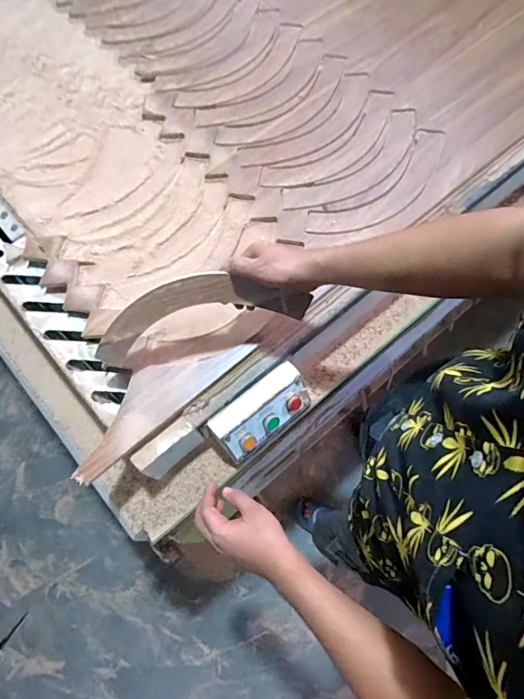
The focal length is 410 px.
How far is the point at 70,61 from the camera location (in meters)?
1.053

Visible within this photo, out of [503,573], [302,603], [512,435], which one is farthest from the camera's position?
[302,603]

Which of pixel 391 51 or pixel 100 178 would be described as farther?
pixel 391 51

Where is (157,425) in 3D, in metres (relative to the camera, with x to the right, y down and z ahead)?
(-0.174, 0.131, 0.661)

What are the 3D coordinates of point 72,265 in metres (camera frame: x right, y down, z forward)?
(-0.357, -0.149, 0.803)

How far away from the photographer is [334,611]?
434mm

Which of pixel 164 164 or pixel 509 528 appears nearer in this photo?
pixel 509 528

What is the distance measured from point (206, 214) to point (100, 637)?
4.635ft

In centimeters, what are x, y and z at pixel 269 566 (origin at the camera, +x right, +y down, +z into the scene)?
(0.9, 27.8, 48.0)

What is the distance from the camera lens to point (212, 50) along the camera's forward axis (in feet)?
3.410

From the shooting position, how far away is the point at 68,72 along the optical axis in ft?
3.413

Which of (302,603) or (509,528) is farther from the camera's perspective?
(302,603)

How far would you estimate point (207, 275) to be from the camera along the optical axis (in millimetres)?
618

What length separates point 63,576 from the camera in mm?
1370

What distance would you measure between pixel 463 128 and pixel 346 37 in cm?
33.5

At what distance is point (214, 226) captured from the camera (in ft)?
2.738

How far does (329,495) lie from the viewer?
4.773ft

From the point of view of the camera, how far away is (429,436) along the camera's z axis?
394 millimetres

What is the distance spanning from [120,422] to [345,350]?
1.531 ft

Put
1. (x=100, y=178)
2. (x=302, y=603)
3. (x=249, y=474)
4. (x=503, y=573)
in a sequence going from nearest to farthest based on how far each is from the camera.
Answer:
(x=503, y=573) → (x=302, y=603) → (x=100, y=178) → (x=249, y=474)

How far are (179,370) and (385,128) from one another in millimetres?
657

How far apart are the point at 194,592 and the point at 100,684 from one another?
0.422 metres

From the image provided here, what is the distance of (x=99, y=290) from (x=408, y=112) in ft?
2.376
